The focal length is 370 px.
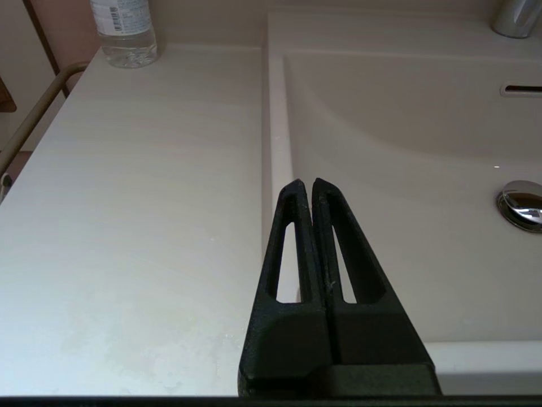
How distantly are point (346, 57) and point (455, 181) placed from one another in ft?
0.675

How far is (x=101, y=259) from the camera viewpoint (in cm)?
28.9

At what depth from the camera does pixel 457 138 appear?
18.26 inches

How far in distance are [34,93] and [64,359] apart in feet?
1.800

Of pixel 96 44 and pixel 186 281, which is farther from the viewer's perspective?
pixel 96 44

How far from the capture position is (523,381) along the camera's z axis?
185 millimetres

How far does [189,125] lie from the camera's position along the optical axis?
411mm

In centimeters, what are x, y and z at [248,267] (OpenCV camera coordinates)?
(-1.8, 5.1, 29.0)

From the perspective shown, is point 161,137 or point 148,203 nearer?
point 148,203

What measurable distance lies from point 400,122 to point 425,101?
3.8cm

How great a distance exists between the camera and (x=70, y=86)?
0.535 meters

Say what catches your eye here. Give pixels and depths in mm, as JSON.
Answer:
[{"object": "counter", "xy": [128, 198], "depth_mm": 334}]

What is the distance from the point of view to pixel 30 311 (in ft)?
0.848

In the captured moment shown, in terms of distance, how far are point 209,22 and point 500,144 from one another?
0.420 metres

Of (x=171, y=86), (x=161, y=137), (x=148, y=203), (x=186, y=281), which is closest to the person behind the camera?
(x=186, y=281)

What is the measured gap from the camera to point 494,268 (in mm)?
370

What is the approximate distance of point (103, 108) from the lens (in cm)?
42.5

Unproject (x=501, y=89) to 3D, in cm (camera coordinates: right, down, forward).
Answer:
(27.1, -13.4, 42.7)
